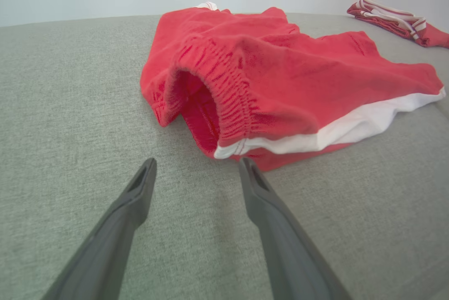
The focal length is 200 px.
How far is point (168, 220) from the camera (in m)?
0.119
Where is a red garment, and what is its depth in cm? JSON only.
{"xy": [255, 100], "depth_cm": 9.6}
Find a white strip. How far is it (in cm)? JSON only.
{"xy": [366, 122], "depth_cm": 16.5}
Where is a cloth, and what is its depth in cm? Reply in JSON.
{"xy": [408, 25], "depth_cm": 35.5}
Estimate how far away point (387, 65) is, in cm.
23.4
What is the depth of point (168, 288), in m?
0.100
